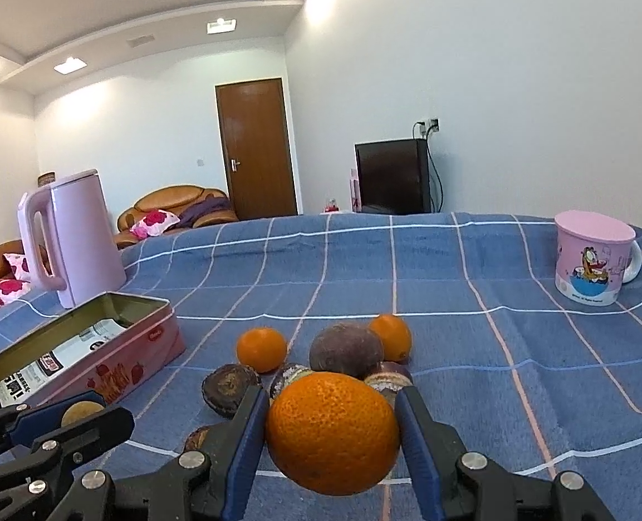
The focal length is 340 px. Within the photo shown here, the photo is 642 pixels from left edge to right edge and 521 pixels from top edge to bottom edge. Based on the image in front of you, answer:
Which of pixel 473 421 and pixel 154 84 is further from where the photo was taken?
pixel 154 84

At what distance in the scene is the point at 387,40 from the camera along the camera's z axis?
70.50 inches

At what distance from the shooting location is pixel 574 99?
31.98 inches

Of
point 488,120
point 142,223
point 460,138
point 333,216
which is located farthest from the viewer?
point 142,223

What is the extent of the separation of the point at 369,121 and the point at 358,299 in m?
2.205

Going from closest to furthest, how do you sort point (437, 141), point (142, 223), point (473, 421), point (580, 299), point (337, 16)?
point (473, 421) < point (580, 299) < point (437, 141) < point (337, 16) < point (142, 223)

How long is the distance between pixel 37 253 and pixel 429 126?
173.8cm

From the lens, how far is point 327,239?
46.8 cm

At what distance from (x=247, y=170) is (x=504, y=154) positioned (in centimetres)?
360.7

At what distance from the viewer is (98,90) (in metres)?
3.398

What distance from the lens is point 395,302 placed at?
34.4 cm

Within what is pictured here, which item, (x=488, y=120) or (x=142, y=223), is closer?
(x=488, y=120)

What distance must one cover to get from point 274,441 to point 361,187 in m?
2.267

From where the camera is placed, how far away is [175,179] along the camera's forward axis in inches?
157.84

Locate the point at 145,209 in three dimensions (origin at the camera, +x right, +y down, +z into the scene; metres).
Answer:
(-2.009, -0.634, 3.554)

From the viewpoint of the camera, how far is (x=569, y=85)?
0.809m

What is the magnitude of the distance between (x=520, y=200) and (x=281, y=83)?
3.903 meters

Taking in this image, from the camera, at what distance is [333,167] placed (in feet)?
10.340

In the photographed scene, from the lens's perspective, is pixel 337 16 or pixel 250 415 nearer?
pixel 250 415

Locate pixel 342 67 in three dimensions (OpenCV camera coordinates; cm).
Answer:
(16.6, -161.5, 250.5)

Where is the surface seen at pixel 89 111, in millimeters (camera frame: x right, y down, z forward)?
(-2996, -2069, 3424)

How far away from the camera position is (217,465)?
71 mm

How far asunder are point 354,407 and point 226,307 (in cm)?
31.0
